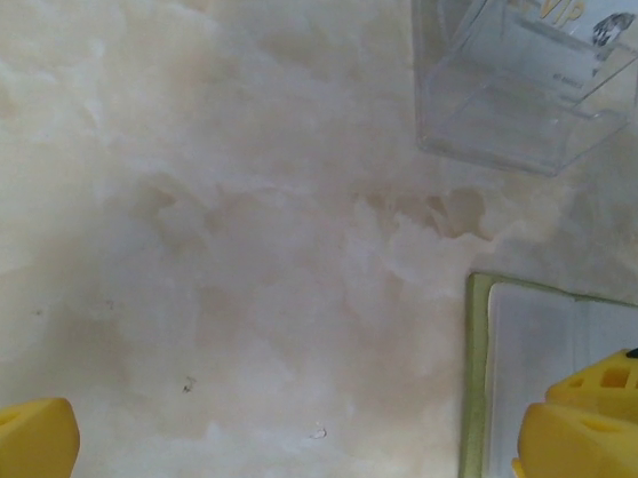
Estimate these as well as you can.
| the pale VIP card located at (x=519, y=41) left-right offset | 0.106 m right |
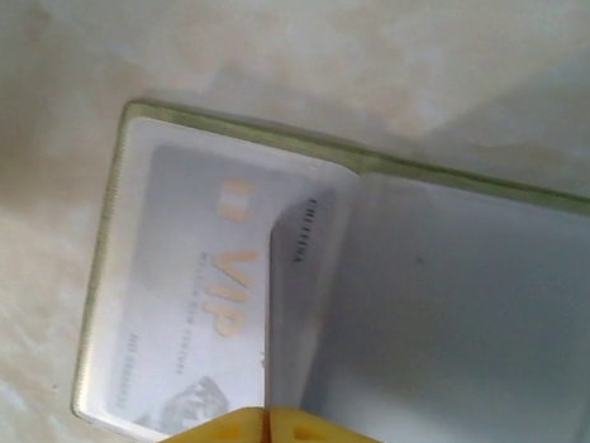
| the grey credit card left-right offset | 0.027 m left |
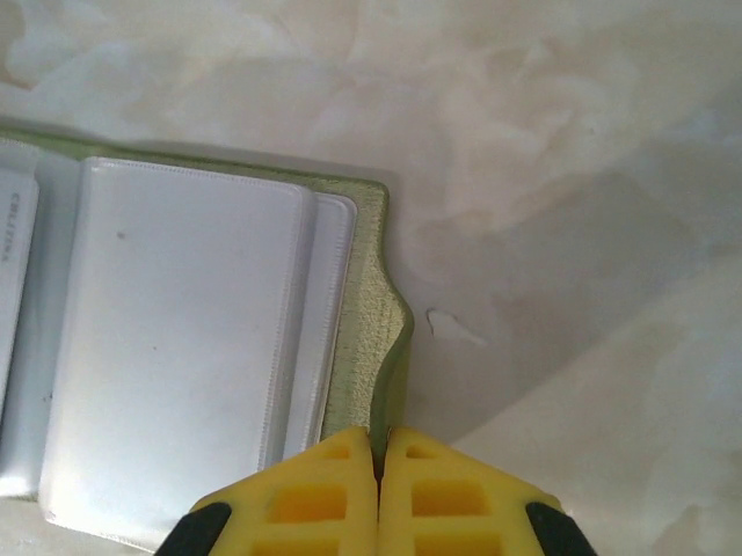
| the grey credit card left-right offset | 0.093 m left |
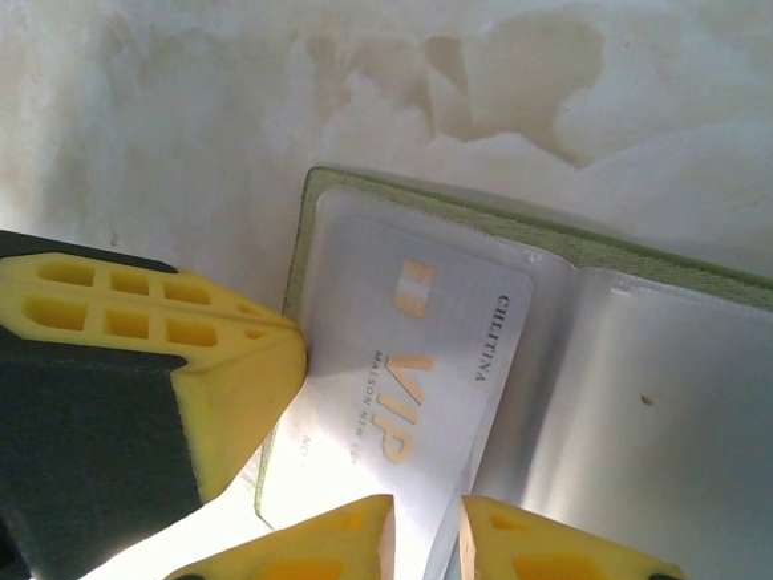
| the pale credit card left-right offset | 0.003 m left |
